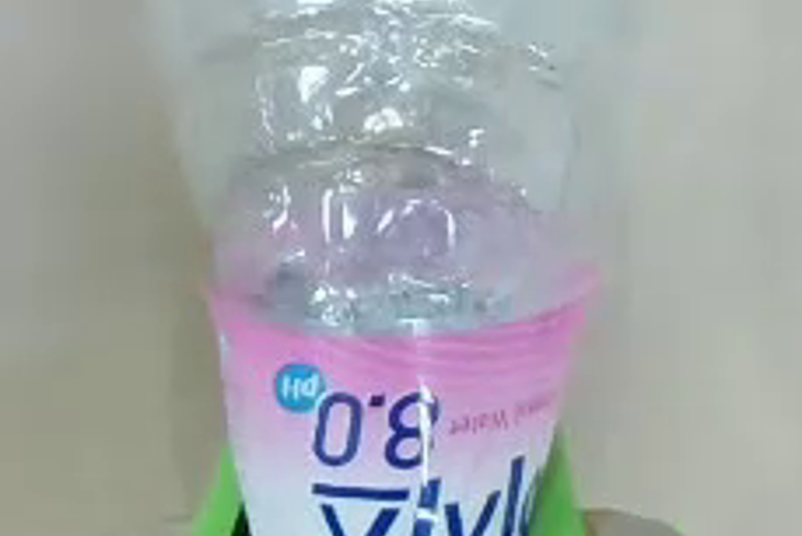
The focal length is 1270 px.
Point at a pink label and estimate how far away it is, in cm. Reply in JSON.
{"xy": [386, 450], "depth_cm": 11.0}
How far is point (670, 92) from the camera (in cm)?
17.3
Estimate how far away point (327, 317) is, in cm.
10.8
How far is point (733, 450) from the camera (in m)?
0.18
